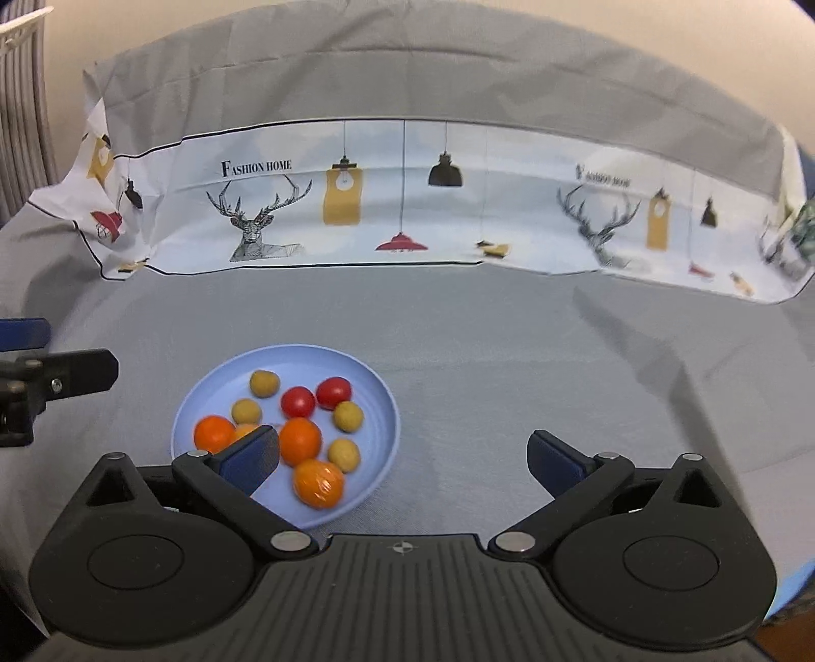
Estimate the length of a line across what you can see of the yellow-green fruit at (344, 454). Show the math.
Actual size ≈ 2.8 cm
Opposite edges: (331, 443), (358, 465)
Size in pixels = √((358 - 331)² + (465 - 443)²) = 35 px
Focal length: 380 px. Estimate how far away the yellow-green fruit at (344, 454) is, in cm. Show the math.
Depth = focal length × actual size / size in pixels = 380 × 2.8 / 35 = 30.4 cm
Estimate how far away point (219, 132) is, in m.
0.534
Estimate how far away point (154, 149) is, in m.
0.531
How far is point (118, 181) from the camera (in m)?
0.481
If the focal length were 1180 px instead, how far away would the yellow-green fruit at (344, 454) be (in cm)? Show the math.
Depth = focal length × actual size / size in pixels = 1180 × 2.8 / 35 = 94.4 cm
